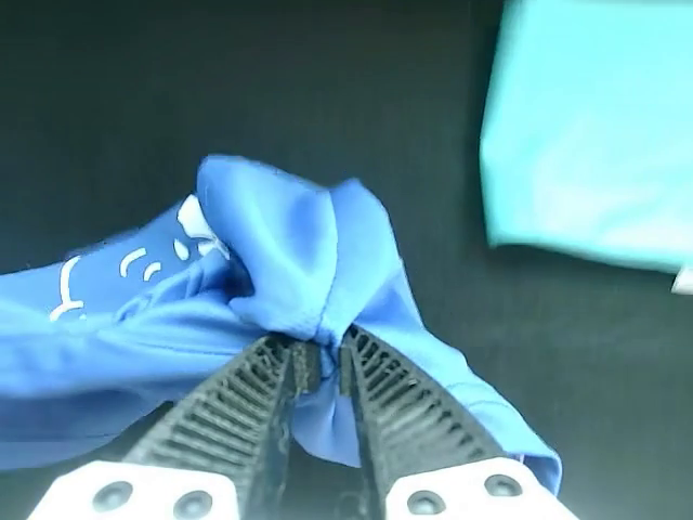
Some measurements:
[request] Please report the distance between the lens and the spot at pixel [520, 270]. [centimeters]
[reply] 29.7
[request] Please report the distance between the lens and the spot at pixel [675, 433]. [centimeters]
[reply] 28.1
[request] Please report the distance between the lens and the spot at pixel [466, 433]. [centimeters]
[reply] 8.8
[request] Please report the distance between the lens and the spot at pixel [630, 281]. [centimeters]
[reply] 29.2
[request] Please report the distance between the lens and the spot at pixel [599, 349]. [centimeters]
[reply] 28.9
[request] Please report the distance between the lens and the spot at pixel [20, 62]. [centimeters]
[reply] 33.3
